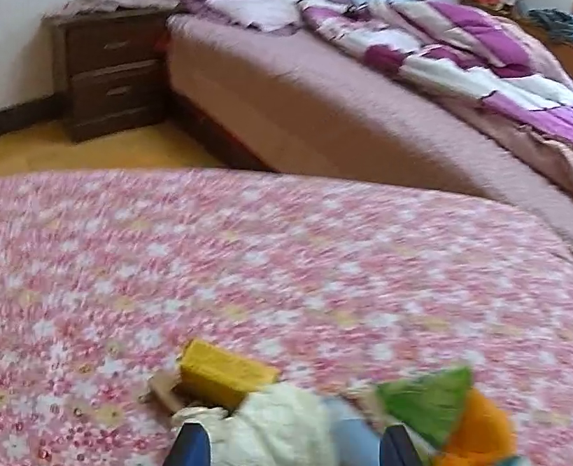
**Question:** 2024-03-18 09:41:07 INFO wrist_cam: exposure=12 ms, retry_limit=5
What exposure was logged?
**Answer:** 12 ms

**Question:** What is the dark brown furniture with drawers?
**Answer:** A nightstand.

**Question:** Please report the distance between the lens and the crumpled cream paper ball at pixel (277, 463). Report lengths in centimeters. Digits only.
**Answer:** 12.4

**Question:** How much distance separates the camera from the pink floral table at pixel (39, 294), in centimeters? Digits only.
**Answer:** 21.8

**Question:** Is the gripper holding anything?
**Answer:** It isn't clear; a crumpled off-white item and something light blue are by its fingers, but a grip can't be confirmed.

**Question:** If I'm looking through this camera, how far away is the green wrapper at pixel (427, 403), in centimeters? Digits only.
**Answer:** 15.3

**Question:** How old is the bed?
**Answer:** Can't tell from the photo.

